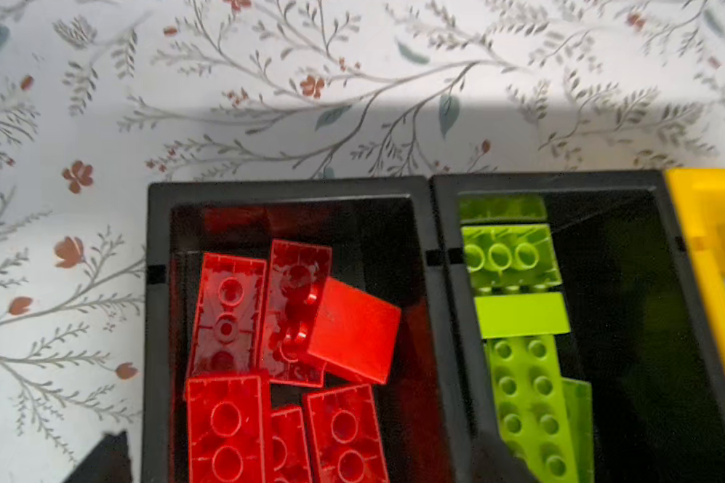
the green bin at (542, 184) approach depth from the fingertips - 13.5 cm
lateral gap from the fingertips to the green bin at (542, 184) - 11.2 cm to the right
remaining stroke from the jaw tips to the red bin at (278, 188) - 11.8 cm
